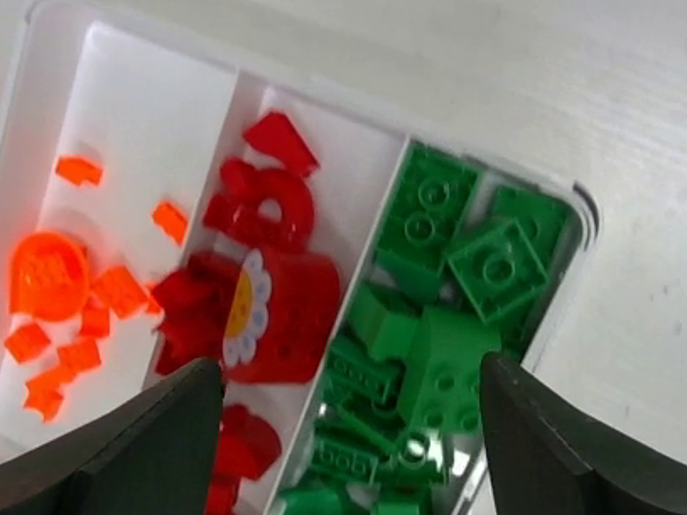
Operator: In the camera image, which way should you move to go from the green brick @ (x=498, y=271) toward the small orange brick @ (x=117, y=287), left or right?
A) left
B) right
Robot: A)
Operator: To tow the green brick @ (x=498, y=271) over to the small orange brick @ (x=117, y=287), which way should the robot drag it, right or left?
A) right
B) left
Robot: B)
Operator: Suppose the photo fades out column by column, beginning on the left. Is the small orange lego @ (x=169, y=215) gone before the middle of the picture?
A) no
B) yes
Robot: B)
